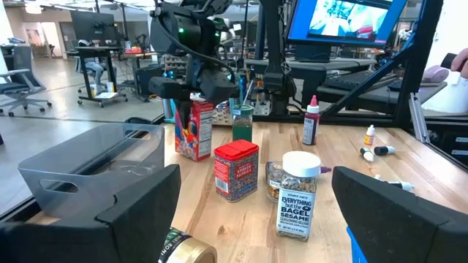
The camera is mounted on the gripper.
The side offset from the fingertips to the cereal box seen at (x=193, y=130) works out to 10.4cm left.
The green bottle seen at (x=242, y=123) sits 42.2cm from the gripper's fingertips.
The along-axis distance from the fingertips to the cereal box seen at (x=193, y=130) works out to 38.8cm.
